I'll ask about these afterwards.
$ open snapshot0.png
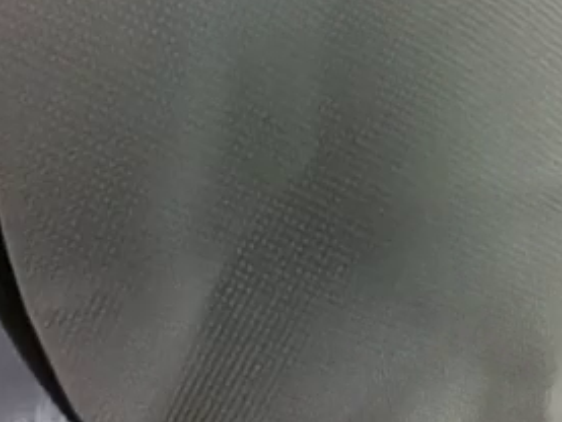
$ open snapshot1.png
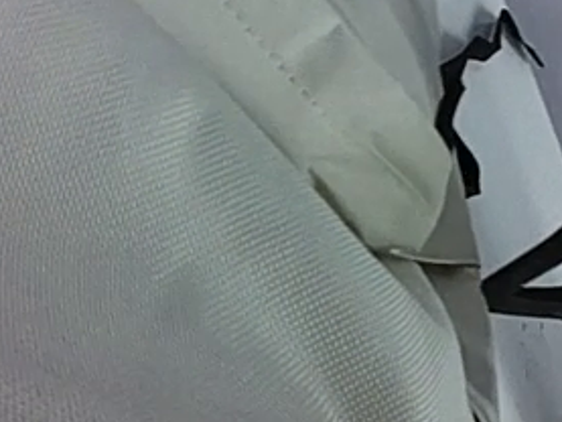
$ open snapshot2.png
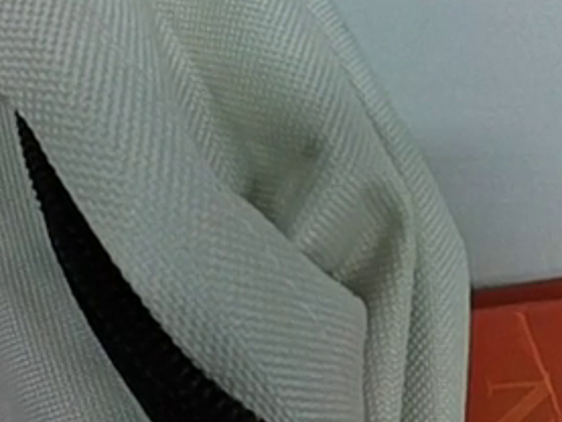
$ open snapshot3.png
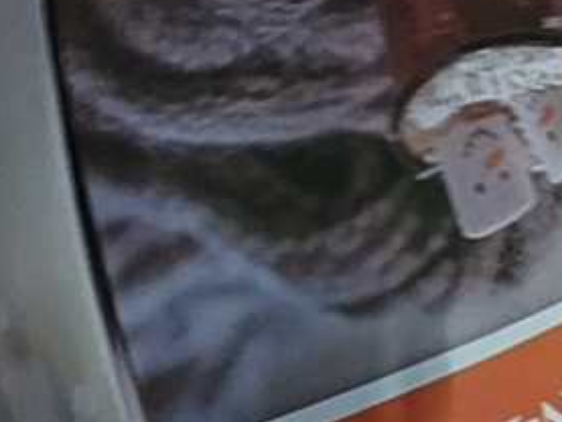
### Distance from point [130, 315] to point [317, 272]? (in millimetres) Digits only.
34

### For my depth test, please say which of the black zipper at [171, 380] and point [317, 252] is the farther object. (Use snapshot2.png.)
point [317, 252]

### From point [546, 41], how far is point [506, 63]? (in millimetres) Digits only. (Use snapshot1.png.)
68

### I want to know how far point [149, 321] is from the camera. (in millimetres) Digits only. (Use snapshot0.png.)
81

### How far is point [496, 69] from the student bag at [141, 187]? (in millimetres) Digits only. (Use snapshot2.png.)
86

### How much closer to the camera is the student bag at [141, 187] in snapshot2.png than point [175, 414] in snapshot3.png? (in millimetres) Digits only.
22

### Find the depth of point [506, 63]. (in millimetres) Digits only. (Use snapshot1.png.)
521

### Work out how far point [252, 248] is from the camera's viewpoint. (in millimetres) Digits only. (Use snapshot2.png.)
97

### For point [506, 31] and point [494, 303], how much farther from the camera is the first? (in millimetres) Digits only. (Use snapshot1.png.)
253

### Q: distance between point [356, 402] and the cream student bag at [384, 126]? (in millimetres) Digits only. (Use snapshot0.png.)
38

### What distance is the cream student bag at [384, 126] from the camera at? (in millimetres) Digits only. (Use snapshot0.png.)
87

